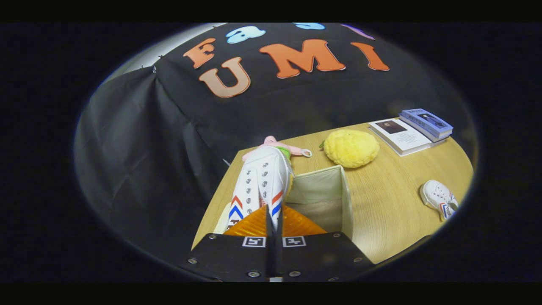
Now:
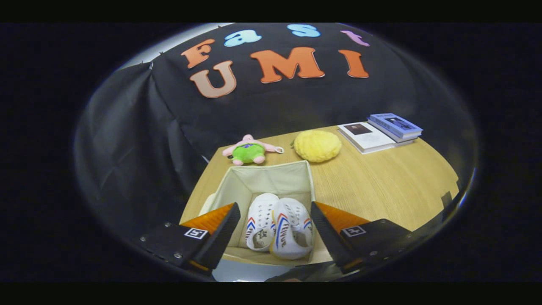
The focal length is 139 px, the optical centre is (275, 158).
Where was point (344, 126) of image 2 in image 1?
[375, 123]
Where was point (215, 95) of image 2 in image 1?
[229, 95]
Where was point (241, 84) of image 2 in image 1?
[256, 81]
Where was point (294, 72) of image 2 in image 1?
[312, 65]
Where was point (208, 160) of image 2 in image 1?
[229, 164]
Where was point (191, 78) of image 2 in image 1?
[200, 78]
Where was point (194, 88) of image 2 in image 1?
[205, 88]
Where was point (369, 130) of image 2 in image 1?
[403, 128]
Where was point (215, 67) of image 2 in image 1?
[223, 64]
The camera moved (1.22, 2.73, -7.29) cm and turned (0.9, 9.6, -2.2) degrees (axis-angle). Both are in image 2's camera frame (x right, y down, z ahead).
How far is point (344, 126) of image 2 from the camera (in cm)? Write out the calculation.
Match in image 1: (375, 123)
Lens distortion: too large to triangulate
Depth by eye ≈ 63.5 cm
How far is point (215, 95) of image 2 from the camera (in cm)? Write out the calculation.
Match in image 1: (229, 95)
Lens distortion: too large to triangulate
Depth by eye ≈ 70.6 cm
